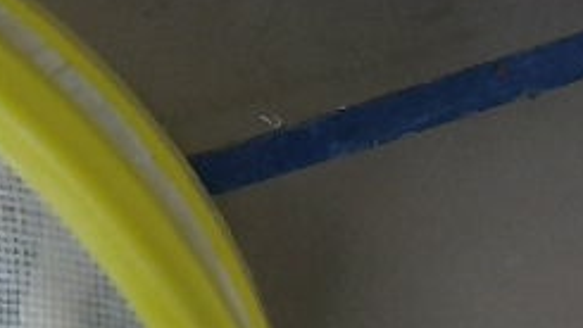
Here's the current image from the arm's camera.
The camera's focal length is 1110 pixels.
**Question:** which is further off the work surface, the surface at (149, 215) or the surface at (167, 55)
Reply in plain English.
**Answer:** Of the surface at (149, 215) and the surface at (167, 55), the surface at (149, 215) is higher.

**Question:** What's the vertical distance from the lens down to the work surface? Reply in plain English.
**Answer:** The camera is 23.9 cm above the work surface.

